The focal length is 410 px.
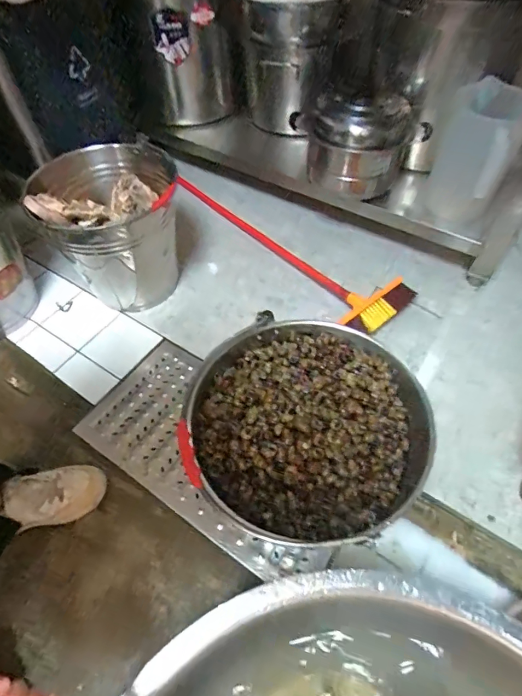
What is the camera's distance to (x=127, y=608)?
0.686 meters

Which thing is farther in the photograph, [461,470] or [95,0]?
[95,0]

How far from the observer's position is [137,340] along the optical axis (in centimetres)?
101.6

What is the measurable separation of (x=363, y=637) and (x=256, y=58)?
1.264 metres

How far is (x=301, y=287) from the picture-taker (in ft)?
3.591

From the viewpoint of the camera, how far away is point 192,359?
974 mm

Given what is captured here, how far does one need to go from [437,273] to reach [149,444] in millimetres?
834

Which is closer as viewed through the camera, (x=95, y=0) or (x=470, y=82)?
(x=470, y=82)

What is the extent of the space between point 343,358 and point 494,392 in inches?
19.60

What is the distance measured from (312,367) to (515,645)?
0.420 metres

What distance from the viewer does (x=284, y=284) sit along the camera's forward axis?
1.117 m

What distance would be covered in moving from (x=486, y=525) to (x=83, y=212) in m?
1.016

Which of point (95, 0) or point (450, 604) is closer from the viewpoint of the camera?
point (450, 604)

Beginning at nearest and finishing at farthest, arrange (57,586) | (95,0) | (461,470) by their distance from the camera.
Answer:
(57,586)
(461,470)
(95,0)

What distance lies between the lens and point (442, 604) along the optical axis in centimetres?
51.9

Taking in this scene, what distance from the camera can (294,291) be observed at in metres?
1.103

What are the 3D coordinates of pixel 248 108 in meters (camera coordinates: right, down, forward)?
(-0.036, -0.708, 1.220)

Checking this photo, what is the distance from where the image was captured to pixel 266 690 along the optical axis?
0.580 metres

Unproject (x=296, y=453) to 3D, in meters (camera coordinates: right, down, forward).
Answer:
(0.048, 0.141, 0.549)

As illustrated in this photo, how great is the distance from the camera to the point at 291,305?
1107 mm

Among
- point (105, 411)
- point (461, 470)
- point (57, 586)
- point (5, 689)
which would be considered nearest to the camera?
point (5, 689)

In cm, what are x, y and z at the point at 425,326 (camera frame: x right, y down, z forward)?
(40.4, -5.3, 101.2)

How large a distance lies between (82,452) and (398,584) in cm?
63.8
